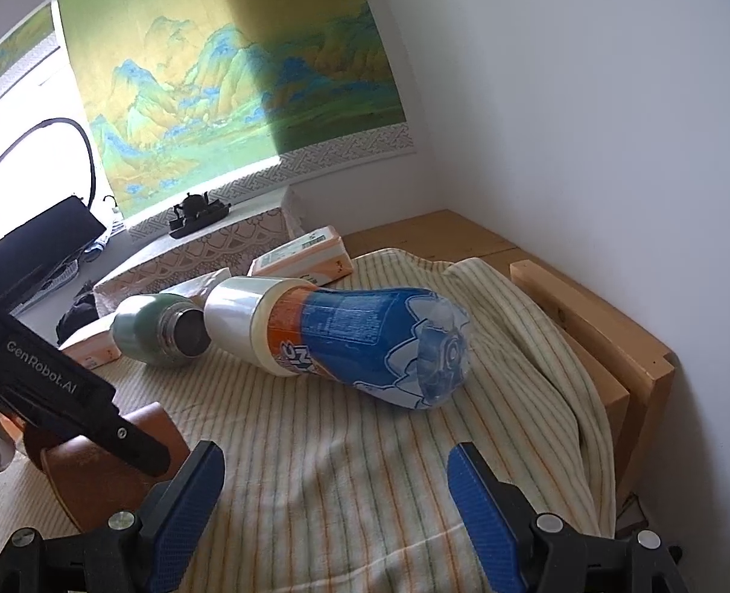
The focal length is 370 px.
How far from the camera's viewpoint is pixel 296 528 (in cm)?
15.4

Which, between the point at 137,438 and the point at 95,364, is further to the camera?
the point at 95,364

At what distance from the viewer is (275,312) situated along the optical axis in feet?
0.811

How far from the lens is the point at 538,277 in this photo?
14.62 inches

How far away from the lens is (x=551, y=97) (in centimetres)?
74.4

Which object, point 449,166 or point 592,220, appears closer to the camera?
point 592,220

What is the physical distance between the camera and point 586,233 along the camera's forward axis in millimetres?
815

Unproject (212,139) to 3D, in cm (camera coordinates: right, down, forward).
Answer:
(-68.0, -75.3, 151.6)

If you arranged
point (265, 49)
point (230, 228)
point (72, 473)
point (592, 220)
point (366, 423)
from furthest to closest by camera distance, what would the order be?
point (265, 49) → point (230, 228) → point (592, 220) → point (366, 423) → point (72, 473)

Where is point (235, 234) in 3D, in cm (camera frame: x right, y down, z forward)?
(-37.2, -18.8, 103.2)

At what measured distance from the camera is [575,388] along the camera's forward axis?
21.0 centimetres

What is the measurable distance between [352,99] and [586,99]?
116.2cm

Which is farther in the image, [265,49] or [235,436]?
[265,49]

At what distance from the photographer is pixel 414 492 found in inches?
6.17

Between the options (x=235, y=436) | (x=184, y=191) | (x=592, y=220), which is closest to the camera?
(x=235, y=436)

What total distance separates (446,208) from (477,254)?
66.9 centimetres

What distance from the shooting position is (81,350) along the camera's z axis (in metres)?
0.395

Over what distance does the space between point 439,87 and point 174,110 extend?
117.2 centimetres

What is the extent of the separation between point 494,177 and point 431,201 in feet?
1.976

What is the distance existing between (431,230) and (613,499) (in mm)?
1474

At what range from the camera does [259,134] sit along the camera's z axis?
154.7cm

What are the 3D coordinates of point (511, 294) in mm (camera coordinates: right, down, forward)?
(131, -4, 315)

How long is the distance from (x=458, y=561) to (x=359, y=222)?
68.26 inches
